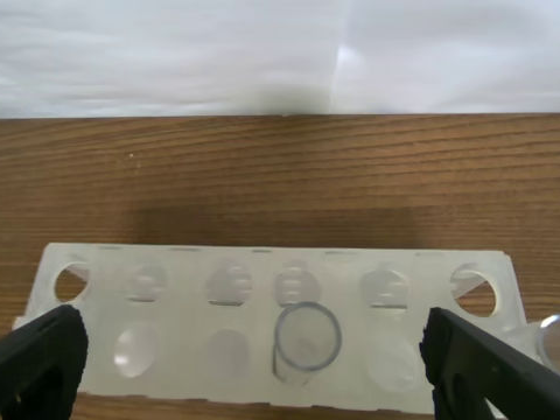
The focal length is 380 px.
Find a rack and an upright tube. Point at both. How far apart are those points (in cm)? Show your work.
Rack: pixel (173, 284), depth ~ 14.3 cm
Upright tube: pixel (303, 338), depth ~ 13.3 cm
Gap across the image ~ 5.1 cm
Depth gap = 14.3 - 13.3 = 1.0 cm
Distance = sqrt(gap across the image**2 + depth gap**2) = sqrt(5.1**2 + 1.0**2) = 5.2 cm
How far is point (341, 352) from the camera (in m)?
0.131
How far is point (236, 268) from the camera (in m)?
0.143
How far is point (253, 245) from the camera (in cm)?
24.7
